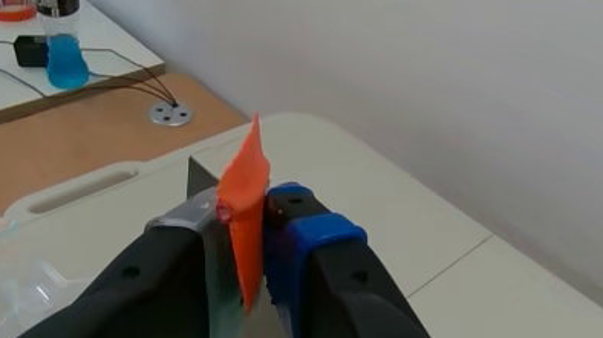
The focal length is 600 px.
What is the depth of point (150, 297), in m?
0.09
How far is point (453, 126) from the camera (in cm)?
73.3
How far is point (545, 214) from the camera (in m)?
0.69
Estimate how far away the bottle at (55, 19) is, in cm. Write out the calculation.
Physical size ≈ 5.8 cm
Opposite edges: (43, 22), (79, 16)
Size in the image = √((79 − 43)² + (22 − 16)²) = 36 px
Depth = focal length × physical size / size in the image = 600 × 5.8 / 36 = 96.7 cm
